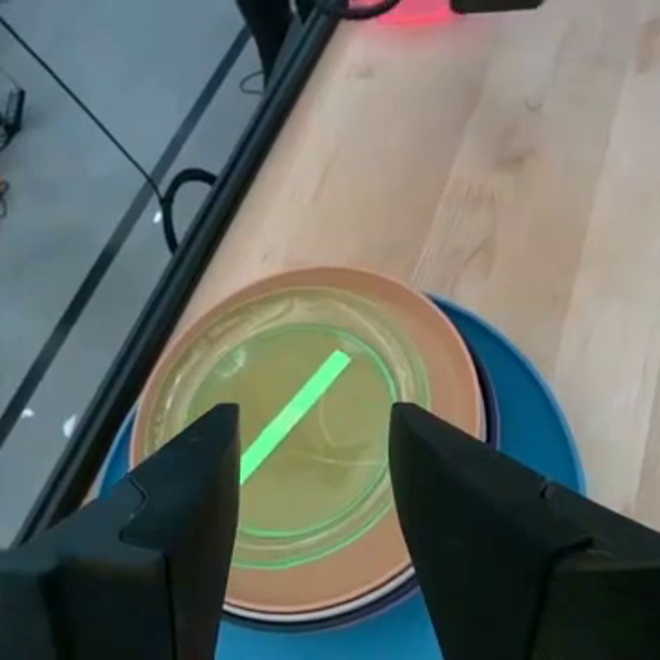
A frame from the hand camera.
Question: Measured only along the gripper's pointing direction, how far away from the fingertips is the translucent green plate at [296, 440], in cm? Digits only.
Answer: 18.0

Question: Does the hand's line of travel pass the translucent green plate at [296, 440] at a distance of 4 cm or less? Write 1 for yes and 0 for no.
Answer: 0

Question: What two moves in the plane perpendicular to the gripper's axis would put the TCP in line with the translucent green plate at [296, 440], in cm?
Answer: right 0.6 and down 10.4

